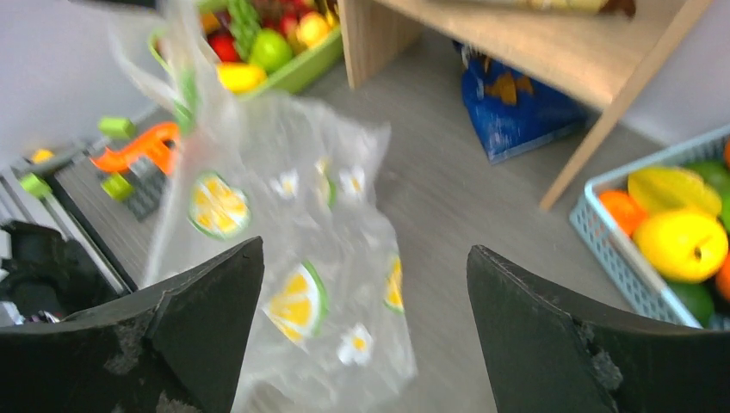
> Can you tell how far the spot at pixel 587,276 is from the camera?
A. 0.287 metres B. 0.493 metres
B
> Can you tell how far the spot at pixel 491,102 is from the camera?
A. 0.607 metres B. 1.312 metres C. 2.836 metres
A
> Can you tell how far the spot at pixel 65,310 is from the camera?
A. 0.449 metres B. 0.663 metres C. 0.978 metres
A
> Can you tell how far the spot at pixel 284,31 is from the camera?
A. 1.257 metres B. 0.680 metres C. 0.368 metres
B
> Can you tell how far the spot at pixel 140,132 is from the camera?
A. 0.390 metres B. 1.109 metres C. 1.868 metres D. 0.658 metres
D
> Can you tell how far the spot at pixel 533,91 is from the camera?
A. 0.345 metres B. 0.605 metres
B
